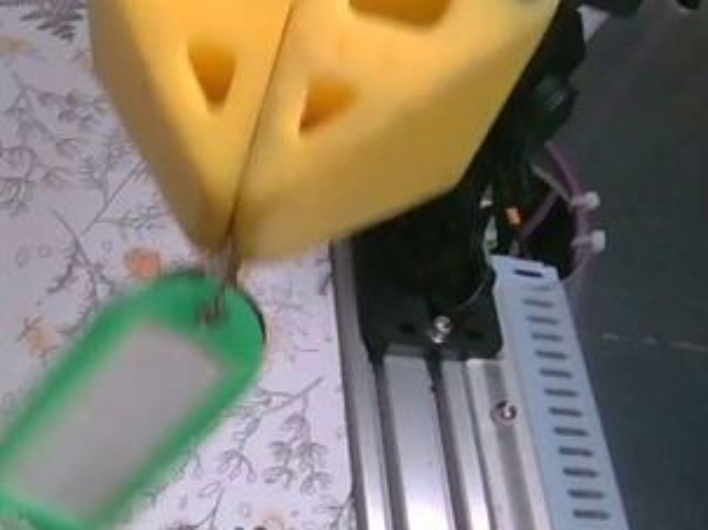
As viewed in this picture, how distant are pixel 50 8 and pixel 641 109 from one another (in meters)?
0.386

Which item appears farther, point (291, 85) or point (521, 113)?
point (521, 113)

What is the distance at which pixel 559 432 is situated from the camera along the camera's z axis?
17.90 inches

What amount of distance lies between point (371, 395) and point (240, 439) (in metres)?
0.071

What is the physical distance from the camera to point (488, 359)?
46.8 centimetres

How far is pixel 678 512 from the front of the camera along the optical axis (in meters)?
0.447

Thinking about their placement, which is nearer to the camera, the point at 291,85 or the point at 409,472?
the point at 291,85

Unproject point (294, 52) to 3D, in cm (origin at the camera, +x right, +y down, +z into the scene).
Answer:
(-0.6, -2.1, 9.1)

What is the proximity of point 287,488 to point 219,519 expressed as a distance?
0.112 ft

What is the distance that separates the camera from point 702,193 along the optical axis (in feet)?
1.980

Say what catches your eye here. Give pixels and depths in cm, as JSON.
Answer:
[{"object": "green key", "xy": [104, 427], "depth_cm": 10.7}]

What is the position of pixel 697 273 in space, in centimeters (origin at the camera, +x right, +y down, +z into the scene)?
(19.6, 0.6, 55.6)

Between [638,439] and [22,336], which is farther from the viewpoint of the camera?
[638,439]

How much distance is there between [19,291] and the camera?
1.337 feet

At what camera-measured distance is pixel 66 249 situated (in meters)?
0.430

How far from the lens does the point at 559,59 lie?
1.329ft

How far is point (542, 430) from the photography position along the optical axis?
452 millimetres
